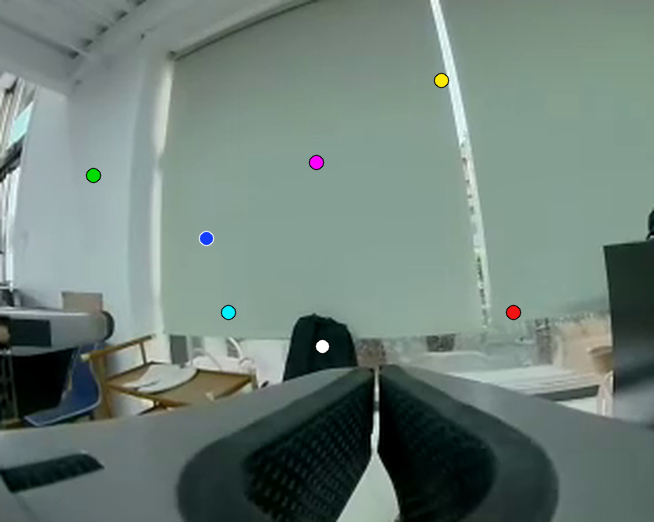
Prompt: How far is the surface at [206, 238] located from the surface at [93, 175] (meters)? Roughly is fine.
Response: Straight line: 1.0 meters.

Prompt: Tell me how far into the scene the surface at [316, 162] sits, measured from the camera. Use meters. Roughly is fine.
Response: 1.4 meters from the camera.

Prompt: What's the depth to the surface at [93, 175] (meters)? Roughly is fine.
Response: 1.8 meters.

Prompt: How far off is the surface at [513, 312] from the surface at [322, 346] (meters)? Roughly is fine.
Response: About 0.8 meters apart.

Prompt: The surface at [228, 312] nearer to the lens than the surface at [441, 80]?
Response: no

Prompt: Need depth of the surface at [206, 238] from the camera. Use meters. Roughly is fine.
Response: Estimated at 1.7 meters.

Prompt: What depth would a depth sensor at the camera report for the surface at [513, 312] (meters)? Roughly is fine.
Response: About 1.1 meters from the camera.

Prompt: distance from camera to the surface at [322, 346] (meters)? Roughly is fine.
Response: Roughly 1.3 meters.

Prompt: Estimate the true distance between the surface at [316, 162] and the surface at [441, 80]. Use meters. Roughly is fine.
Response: I get 0.7 meters.

